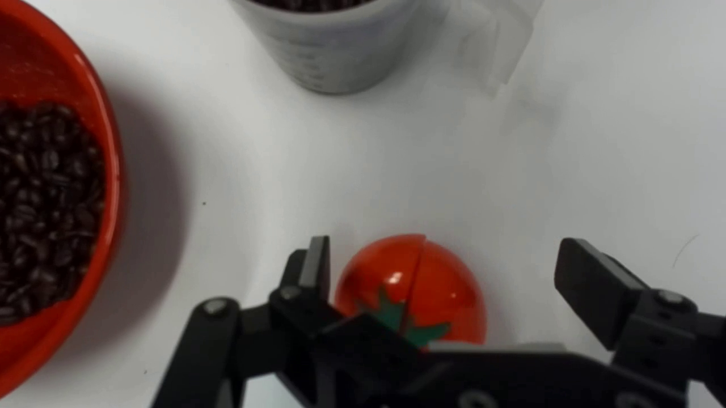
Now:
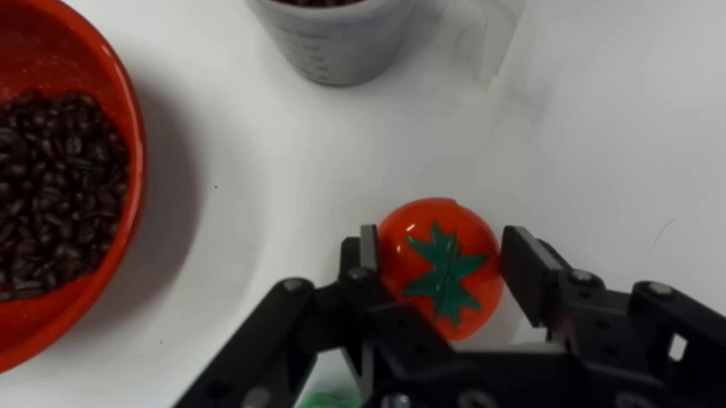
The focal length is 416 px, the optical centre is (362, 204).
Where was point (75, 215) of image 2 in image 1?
[51, 235]
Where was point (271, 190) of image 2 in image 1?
[264, 206]
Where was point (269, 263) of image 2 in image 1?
[261, 285]
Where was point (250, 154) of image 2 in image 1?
[241, 168]
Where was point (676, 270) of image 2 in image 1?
[699, 290]
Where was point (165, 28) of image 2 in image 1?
[149, 32]
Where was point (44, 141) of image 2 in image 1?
[18, 156]
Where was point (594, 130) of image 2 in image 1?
[609, 140]
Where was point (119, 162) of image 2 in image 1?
[99, 178]
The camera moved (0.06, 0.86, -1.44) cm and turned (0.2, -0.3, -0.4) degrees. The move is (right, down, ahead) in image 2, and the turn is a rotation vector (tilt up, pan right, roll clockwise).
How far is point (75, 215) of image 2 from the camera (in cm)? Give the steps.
Match in image 1: (51, 235)
Lens distortion: small
Corrected for the turn = (51, 235) rotated by (-0.2, 0.3, 0.4) degrees = (54, 234)
Parallax in x = 54 − 75 = -21 px
Pixels from centre = 54 − 362 = -308 px
Depth = (focal length × move right − pixels from centre × move ahead) ÷ parallax = (416 × 0.06 − (-308) × (-1.44)) ÷ (-21) = (24.96 − 443.52) ÷ (-21) = -418.56 ÷ (-21) = 19.9 cm
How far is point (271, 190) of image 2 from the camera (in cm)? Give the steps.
Match in image 1: (264, 206)
Lens distortion: small
Corrected for the turn = (264, 206) rotated by (-0.2, 0.3, 0.4) degrees = (266, 207)
Parallax in y = 207 − 190 = 17 px
Pixels from centre = 207 − 204 = 3 px
Depth = (focal length × move down − pixels from centre × move ahead) ÷ parallax = (416 × 0.86 − 3 × (-1.44)) ÷ 17 = (357.76 − (-4.32)) ÷ 17 = 362.08 ÷ 17 = 21.3 cm
